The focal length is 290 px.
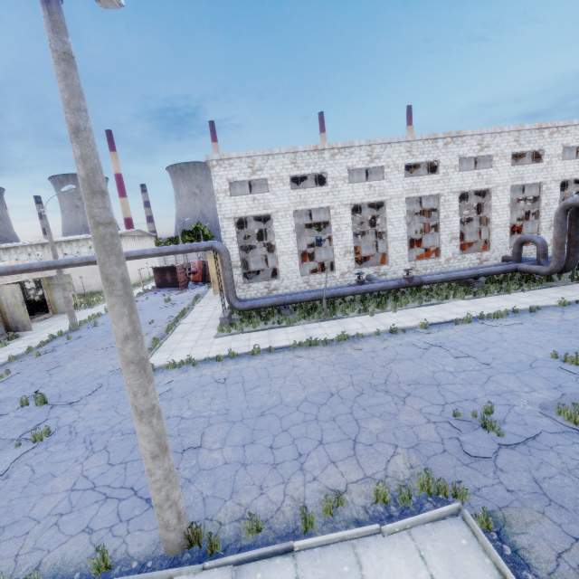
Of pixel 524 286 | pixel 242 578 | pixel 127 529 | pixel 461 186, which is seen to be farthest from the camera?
pixel 461 186

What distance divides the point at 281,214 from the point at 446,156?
540 inches

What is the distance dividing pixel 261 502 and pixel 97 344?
16496mm

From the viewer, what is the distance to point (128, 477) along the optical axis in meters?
7.00

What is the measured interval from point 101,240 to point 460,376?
10.6 m

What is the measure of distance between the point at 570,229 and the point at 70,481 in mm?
25684

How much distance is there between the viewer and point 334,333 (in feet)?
48.8

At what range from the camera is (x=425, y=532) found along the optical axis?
4.98 m

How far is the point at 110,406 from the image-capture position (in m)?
10.4

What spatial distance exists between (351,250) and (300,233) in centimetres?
1842

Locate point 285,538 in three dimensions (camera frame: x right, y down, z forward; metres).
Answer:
(-0.07, 4.44, 5.15)

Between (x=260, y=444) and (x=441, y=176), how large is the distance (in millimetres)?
23783

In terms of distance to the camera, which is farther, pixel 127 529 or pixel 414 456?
pixel 414 456

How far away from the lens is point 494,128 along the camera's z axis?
22422mm

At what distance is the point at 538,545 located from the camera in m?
4.58

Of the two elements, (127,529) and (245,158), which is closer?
(127,529)

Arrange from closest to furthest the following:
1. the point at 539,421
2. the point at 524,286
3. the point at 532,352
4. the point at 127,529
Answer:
the point at 127,529 → the point at 539,421 → the point at 532,352 → the point at 524,286

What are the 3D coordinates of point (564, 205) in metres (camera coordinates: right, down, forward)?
(15.65, -4.77, 16.50)

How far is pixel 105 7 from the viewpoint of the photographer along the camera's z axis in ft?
18.5

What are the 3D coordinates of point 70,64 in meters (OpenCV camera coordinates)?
(-2.86, -2.93, 3.77)

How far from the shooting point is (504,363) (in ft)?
33.0

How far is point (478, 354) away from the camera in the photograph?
10.8 metres

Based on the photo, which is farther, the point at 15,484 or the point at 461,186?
the point at 461,186
